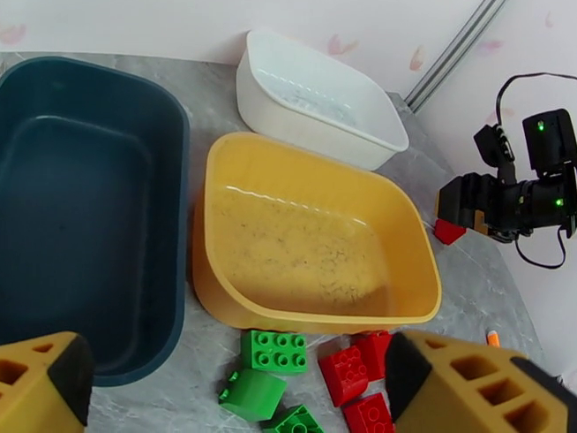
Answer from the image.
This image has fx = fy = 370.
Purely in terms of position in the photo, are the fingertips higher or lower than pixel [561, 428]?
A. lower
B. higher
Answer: B
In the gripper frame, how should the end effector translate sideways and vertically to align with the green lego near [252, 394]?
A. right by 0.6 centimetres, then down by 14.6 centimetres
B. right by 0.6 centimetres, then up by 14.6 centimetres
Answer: A
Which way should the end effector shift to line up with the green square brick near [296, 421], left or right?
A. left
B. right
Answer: B
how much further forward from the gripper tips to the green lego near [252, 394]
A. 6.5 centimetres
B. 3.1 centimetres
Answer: A
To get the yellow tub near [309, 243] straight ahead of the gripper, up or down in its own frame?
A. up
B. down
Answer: B
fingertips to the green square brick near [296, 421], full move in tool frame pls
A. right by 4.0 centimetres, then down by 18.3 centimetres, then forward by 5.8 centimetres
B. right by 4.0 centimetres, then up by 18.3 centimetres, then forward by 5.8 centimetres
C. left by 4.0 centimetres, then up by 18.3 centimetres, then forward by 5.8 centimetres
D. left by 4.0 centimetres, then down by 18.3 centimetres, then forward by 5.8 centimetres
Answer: A
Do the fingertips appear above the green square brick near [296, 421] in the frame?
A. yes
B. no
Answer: A
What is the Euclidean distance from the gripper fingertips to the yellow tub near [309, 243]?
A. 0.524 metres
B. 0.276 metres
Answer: B
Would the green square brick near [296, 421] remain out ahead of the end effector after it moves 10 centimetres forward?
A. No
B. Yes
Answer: A
